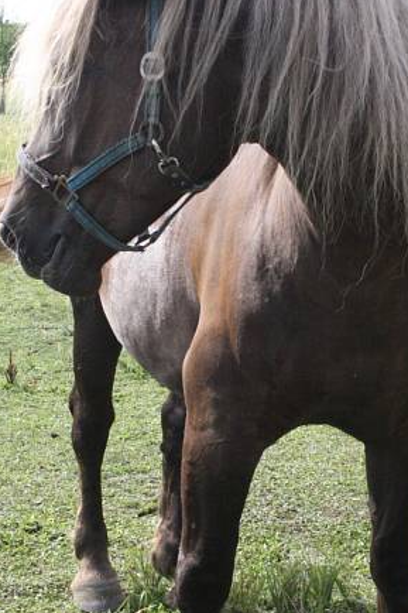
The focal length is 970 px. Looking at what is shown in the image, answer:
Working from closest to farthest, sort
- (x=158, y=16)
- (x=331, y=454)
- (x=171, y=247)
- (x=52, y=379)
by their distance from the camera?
(x=158, y=16) → (x=171, y=247) → (x=331, y=454) → (x=52, y=379)

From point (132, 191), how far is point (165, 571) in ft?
7.75

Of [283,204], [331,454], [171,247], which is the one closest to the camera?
[283,204]

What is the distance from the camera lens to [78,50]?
1.94 m

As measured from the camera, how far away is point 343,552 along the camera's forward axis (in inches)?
161

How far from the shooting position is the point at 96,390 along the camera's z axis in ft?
13.1

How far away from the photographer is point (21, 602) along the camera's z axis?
3.74 meters

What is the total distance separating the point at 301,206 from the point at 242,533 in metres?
2.39

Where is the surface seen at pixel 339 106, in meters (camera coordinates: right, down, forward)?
(0.28, -0.41, 1.98)

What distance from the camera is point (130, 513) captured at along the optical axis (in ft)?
15.1

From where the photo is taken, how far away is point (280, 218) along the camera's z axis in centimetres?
235

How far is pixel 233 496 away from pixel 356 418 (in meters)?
0.37

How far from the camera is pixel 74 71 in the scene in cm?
195

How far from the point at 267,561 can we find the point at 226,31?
2631mm

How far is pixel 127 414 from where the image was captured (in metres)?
5.90

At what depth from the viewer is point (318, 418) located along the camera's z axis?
2491 mm

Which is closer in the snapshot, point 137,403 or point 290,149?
point 290,149

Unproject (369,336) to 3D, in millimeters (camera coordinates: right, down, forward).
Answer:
(391, 72, 2299)

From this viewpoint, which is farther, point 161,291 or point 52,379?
point 52,379

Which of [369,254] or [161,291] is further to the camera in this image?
[161,291]

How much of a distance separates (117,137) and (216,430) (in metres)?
0.83

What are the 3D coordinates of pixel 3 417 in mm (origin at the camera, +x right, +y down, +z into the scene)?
(-1212, 670, 5872)

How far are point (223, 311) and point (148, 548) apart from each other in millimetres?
2033
